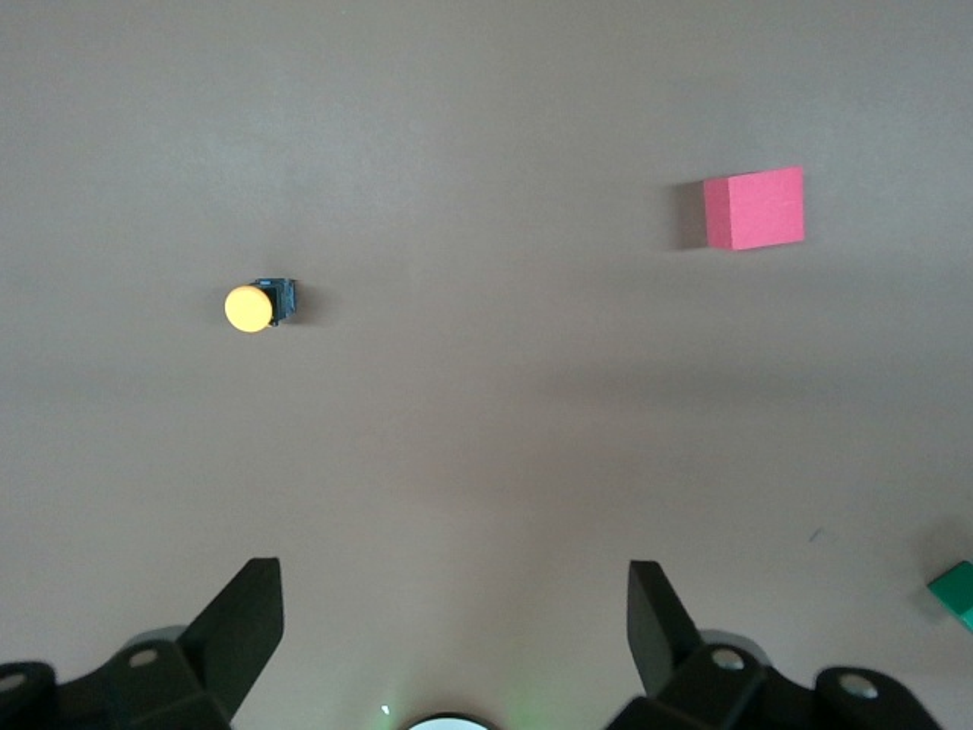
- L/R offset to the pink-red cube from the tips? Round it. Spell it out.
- Twenty-two centimetres to the right.
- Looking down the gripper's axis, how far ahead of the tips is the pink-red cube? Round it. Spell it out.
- Thirty-three centimetres.
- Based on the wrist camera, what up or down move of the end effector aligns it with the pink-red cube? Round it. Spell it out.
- Seventeen centimetres up.
